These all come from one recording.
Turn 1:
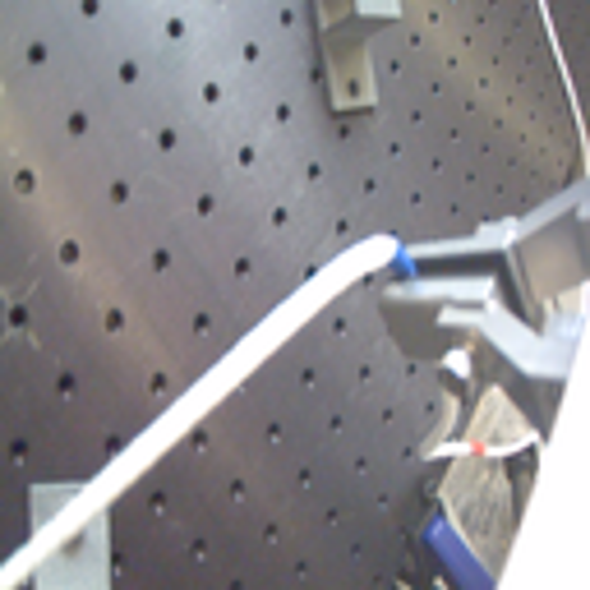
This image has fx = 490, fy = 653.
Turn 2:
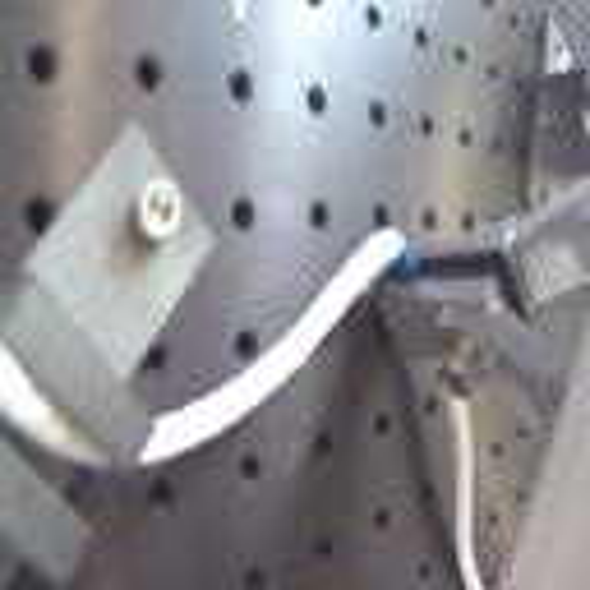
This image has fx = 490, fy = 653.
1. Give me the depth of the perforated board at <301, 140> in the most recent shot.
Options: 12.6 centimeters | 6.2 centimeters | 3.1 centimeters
12.6 centimeters
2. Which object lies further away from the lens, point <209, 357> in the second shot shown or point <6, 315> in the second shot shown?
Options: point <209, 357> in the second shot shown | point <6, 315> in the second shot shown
point <209, 357> in the second shot shown
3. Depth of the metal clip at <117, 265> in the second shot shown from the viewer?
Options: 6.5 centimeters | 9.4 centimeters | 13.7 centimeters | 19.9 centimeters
9.4 centimeters
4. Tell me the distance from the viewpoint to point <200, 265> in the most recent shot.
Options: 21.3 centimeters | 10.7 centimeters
10.7 centimeters
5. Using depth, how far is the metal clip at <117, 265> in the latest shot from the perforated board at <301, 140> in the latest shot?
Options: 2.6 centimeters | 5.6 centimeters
5.6 centimeters
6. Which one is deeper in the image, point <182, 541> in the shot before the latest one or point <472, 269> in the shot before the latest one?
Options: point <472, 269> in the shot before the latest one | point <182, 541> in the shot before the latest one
point <182, 541> in the shot before the latest one
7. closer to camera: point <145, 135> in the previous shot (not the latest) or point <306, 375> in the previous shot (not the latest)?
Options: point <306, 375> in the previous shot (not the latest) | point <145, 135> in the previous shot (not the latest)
point <145, 135> in the previous shot (not the latest)
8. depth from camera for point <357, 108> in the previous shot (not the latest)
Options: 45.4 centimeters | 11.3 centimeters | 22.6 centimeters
22.6 centimeters
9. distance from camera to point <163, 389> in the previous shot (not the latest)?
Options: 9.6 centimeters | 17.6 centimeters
17.6 centimeters
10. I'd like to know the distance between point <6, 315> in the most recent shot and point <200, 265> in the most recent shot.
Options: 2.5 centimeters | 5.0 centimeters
5.0 centimeters
